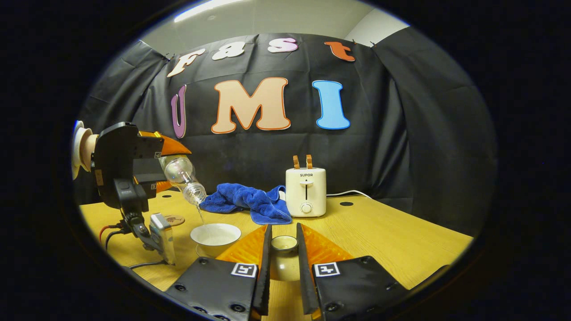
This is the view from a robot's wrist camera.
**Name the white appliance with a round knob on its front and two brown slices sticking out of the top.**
A toaster

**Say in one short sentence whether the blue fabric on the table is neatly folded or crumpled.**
The blue fabric is crumpled in a loose heap.

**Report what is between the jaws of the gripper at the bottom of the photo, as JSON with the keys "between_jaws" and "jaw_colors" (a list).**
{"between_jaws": "a clear, round container", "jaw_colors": ["orange", "black"]}

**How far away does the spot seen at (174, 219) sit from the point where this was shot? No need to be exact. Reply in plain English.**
Around 13 inches.

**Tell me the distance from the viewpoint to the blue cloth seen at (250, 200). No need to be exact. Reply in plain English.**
The camera is 17 inches from the blue cloth seen at (250, 200).

